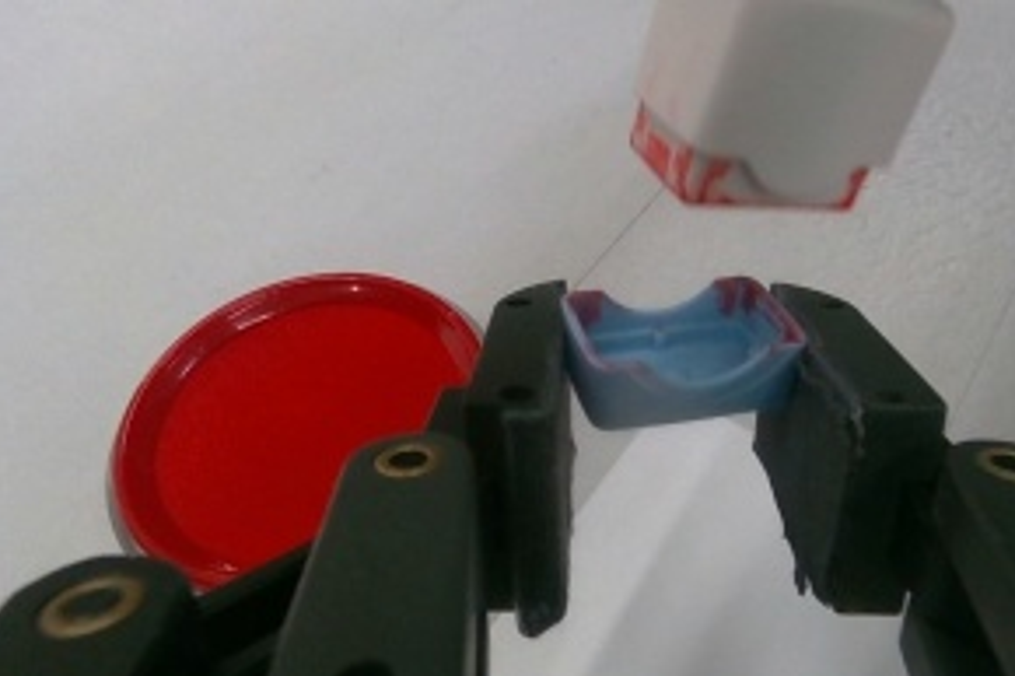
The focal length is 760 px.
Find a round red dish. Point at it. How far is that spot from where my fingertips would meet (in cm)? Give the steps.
Where the fingertips would meet: at (649, 387), depth: about 10.8 cm
Round red dish: at (309, 373), depth: about 16.1 cm
Forward = object depth - fingertip depth = 16.1 - 10.8 = 5.3 cm
Right of the fingertips: about -7.0 cm
Down from the fingertips: about -0.6 cm
Straight-line distance = sqrt(forward^2 + right^2 + down^2) = sqrt(5.3^2 + (-7.0)^2 + (-0.6)^2) = 8.8 cm
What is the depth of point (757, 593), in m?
0.15
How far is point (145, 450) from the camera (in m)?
0.15
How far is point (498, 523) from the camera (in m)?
0.09
